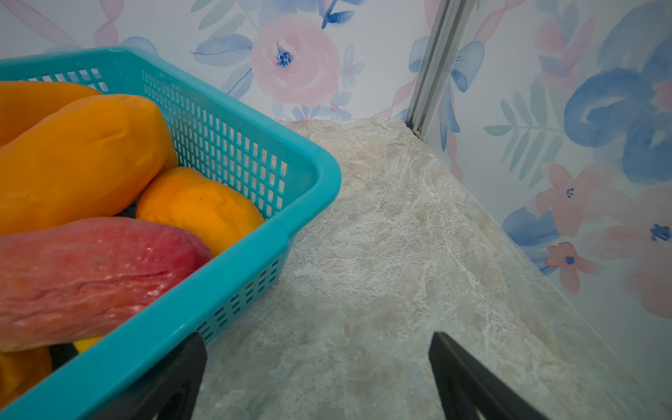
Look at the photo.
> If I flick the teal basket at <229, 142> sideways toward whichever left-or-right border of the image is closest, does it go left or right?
left
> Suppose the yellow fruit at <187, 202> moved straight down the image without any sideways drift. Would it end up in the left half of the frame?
yes
